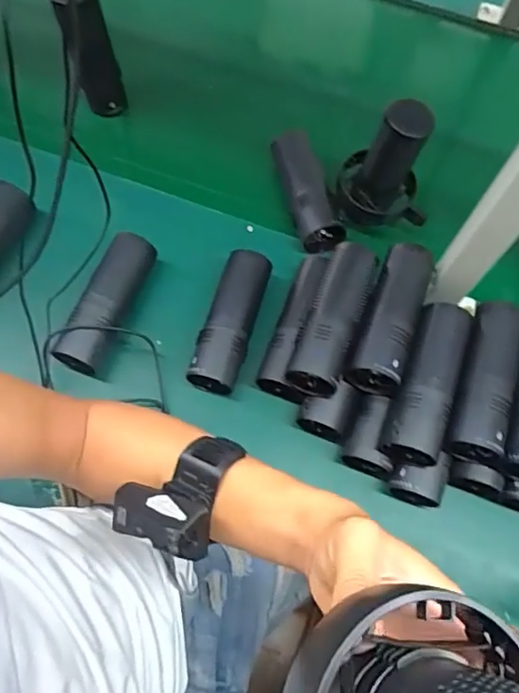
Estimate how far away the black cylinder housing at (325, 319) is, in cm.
55.5
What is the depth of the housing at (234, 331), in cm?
60.6
